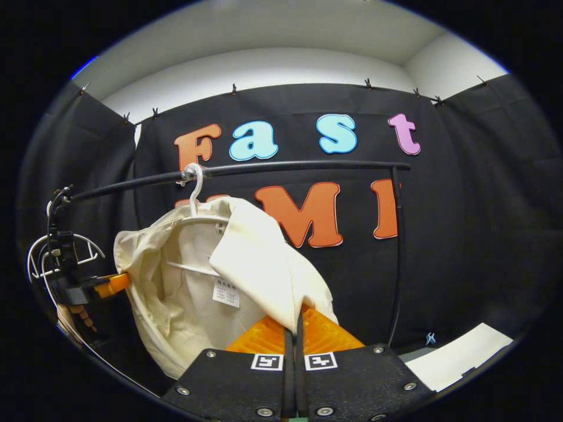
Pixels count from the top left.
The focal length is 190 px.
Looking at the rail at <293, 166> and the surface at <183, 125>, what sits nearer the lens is the rail at <293, 166>.
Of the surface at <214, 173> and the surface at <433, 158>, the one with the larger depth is the surface at <433, 158>.
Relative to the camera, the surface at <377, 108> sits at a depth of 84.8 cm.
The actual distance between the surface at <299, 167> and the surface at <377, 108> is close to 96.1 cm.
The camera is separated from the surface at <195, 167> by 27.4 cm.
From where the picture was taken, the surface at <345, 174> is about 80.8 cm away.
